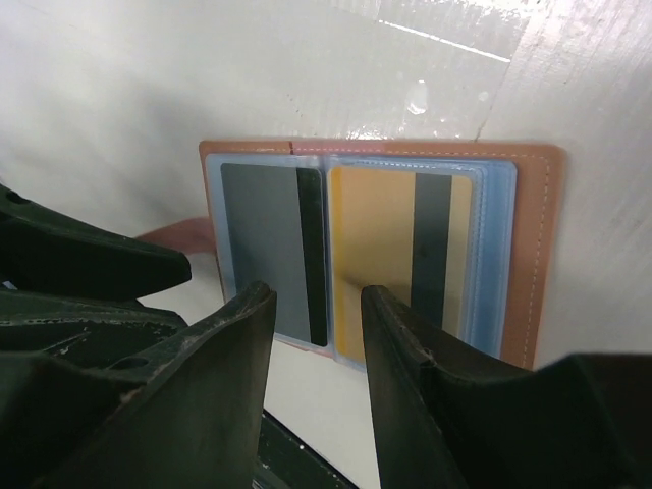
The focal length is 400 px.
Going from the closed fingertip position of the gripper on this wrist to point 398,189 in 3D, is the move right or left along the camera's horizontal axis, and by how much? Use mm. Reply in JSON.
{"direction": "right", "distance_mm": 29}

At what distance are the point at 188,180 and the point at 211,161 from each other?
24 millimetres

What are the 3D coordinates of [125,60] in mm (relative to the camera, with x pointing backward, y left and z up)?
(-217, 108, 99)

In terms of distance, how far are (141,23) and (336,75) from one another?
0.12 m

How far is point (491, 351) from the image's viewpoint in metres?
0.14

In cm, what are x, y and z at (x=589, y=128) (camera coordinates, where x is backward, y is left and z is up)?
(-11.3, -7.6, 3.2)

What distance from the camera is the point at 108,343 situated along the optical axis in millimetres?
160

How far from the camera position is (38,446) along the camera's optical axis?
33 mm

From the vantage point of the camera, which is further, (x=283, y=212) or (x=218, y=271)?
(x=218, y=271)

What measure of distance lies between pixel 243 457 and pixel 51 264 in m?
0.14

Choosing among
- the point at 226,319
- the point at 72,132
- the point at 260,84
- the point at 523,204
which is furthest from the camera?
the point at 72,132

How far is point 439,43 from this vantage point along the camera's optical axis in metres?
0.13

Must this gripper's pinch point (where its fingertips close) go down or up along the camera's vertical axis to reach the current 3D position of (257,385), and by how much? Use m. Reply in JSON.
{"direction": "down", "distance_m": 0.023}

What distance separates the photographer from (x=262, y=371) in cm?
12.6

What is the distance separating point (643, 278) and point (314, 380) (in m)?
0.15

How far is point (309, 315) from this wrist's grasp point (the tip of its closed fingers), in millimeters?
41

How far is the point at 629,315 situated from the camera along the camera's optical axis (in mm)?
119

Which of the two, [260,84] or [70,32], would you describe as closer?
[260,84]

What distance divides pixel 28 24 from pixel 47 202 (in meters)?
0.13

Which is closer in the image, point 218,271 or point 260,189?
point 260,189

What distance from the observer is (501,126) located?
0.410ft

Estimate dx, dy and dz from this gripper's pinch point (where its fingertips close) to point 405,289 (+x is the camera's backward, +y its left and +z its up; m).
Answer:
(-0.003, -0.034, 0.000)

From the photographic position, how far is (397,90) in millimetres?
140

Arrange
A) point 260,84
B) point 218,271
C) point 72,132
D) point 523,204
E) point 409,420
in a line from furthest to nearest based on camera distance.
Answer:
point 72,132 > point 218,271 > point 260,84 > point 523,204 > point 409,420

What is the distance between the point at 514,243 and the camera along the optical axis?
12.7 centimetres

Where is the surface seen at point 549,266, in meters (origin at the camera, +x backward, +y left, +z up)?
(-0.124, -0.070, -0.008)

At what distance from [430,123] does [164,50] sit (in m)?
0.14
